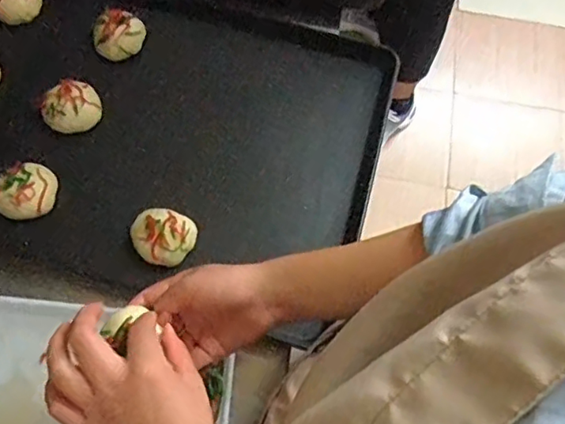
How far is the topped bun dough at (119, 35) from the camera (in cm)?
74.8
